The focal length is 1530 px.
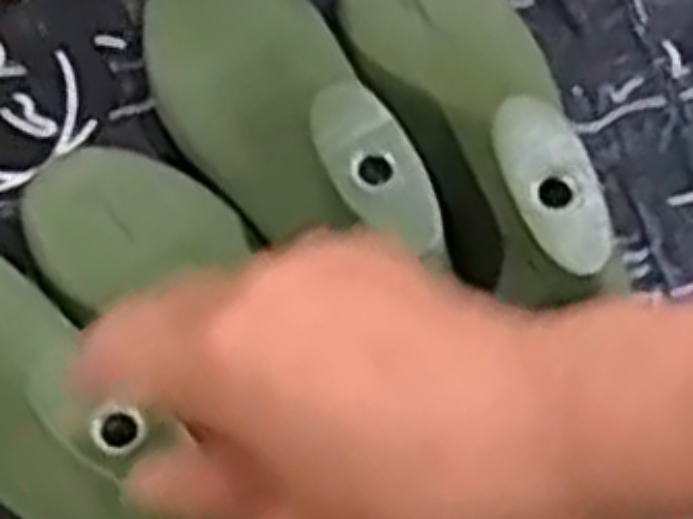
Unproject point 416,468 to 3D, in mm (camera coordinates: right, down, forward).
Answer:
(15, 44, 321)

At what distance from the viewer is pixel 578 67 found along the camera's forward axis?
595mm

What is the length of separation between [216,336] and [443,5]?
0.877 feet

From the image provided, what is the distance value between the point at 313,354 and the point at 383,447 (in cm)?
2.6

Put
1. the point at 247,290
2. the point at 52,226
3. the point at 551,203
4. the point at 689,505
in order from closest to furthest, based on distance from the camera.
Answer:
the point at 689,505 < the point at 247,290 < the point at 551,203 < the point at 52,226

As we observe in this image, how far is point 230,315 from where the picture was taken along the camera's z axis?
337 millimetres

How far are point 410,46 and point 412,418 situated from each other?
0.839 ft

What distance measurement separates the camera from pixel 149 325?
357mm

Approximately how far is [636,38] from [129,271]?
0.724ft

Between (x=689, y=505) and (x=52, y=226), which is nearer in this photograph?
(x=689, y=505)

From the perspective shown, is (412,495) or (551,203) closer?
(412,495)

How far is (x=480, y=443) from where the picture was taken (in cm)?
31.9

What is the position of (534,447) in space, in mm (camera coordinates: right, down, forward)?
(39, 39, 317)

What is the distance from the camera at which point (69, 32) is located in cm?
61.7

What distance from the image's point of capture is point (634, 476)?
31.2cm

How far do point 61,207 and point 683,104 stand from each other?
9.32 inches

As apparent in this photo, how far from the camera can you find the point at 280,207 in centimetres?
54.0

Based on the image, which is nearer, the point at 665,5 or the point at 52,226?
the point at 52,226

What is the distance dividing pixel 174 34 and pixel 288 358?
0.278m

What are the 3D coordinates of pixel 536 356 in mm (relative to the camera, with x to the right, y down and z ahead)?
(41, 21, 328)

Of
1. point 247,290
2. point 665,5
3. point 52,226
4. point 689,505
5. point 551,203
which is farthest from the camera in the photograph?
point 665,5

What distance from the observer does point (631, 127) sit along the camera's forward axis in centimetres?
57.8

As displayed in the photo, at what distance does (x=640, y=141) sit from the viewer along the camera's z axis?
22.63 inches
